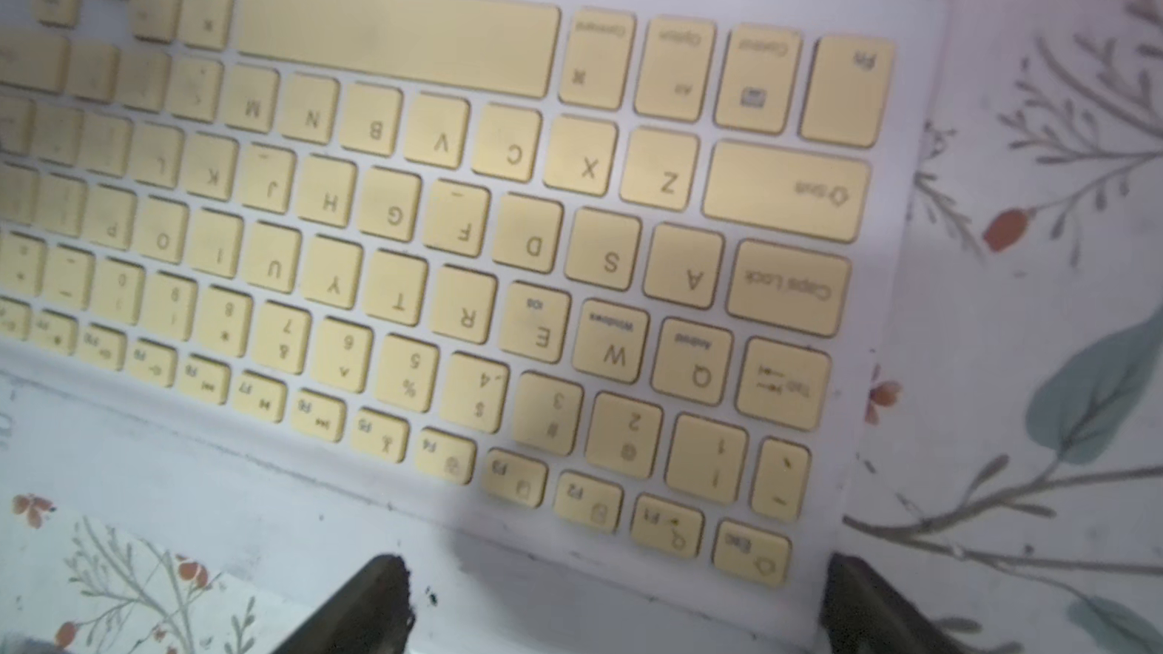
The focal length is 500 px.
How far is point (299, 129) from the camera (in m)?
0.117
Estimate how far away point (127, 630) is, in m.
0.134
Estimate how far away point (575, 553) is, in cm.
10.6
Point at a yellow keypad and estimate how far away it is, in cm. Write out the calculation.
Pixel: (442, 452)
Endpoints: (416, 447), (473, 465)
Size in pixels = √((473 - 416)² + (465 - 447)²) = 60 px
Physical size ≈ 1.4 cm
Distance = focal length · physical size / size in pixels = 500 · 1.4 / 60 = 11.7 cm
